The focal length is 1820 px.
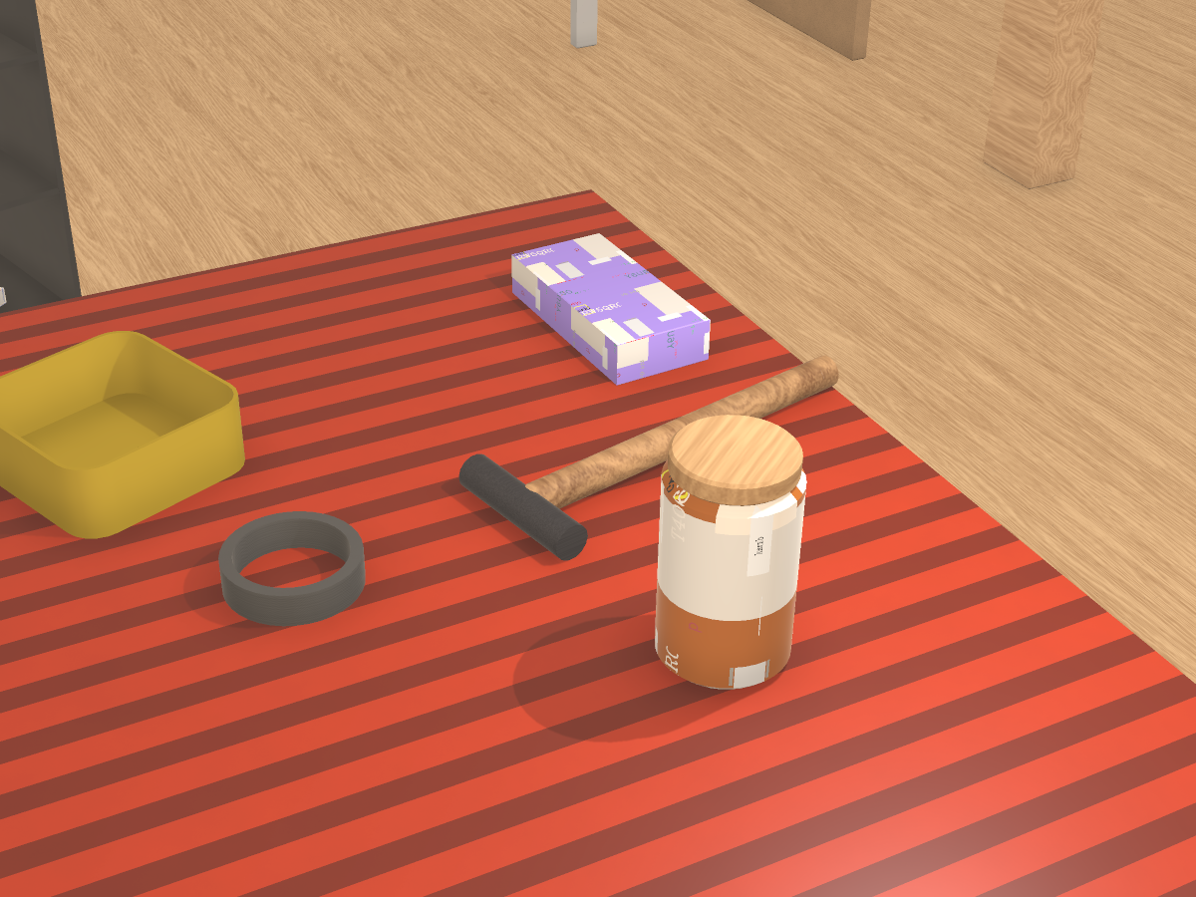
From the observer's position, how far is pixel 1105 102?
13.712 ft

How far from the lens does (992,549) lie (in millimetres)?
1231

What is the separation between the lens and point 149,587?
118.2 cm

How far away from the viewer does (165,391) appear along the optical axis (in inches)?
53.31

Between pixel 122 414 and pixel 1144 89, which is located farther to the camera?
pixel 1144 89

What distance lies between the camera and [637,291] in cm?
145.8

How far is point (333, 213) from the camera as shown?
3624mm

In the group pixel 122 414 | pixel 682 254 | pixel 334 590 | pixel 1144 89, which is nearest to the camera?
pixel 334 590

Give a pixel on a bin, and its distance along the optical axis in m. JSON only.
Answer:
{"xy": [110, 420], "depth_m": 1.347}

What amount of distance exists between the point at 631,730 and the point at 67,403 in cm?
53.3

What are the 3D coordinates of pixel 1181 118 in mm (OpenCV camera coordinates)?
(1319, -747, 4106)

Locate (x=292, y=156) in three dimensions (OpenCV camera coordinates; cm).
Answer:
(-64.8, -61.8, 385.3)

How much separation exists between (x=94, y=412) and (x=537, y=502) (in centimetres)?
36.6

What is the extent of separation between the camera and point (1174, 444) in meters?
2.95

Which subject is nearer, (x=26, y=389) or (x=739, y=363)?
(x=26, y=389)

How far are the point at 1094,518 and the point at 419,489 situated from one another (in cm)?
173.3

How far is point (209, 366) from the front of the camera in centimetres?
142.1

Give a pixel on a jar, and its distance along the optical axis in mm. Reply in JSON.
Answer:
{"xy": [729, 550], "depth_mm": 1041}

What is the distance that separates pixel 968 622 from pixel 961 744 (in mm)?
117
